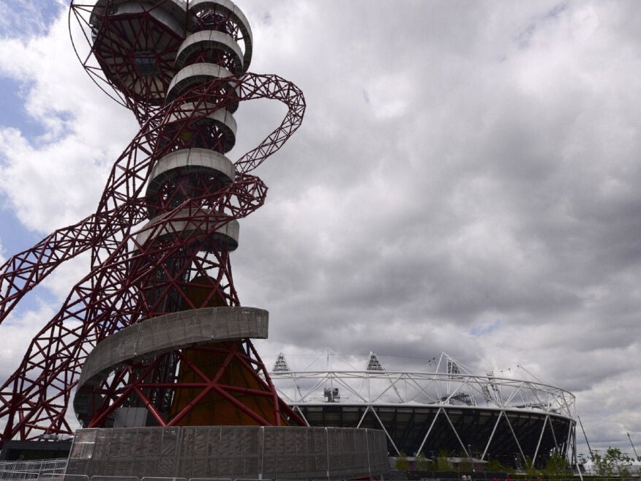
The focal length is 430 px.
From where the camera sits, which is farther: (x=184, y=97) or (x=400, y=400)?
(x=400, y=400)

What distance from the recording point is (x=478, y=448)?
7488 centimetres

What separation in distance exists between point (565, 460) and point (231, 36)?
83.1 meters

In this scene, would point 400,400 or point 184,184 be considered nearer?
point 184,184

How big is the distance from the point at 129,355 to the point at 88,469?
6.85m

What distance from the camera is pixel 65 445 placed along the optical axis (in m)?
29.8

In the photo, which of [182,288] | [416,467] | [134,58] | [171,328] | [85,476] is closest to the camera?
[85,476]

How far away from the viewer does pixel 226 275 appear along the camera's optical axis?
35.1m

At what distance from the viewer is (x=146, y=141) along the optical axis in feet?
128

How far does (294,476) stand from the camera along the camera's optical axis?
866 inches

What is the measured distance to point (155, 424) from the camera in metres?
26.8

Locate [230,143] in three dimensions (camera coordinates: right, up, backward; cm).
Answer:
(-904, 970, -4269)

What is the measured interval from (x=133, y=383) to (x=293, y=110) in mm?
27135

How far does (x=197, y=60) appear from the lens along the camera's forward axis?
43.8 m

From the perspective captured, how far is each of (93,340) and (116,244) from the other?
8.73m

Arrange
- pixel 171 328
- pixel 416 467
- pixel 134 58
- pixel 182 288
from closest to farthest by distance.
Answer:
1. pixel 171 328
2. pixel 182 288
3. pixel 134 58
4. pixel 416 467

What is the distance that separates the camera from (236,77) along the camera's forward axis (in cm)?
3699

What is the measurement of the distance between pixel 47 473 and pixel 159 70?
40120 mm

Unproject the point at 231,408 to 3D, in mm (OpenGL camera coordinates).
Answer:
(-5883, -10995, -27958)

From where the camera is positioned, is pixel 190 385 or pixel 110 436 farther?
pixel 190 385

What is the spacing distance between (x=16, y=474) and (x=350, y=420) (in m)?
54.7

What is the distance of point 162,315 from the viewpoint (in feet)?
85.8

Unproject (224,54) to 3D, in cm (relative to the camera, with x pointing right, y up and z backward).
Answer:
(-1020, 1948, -4489)
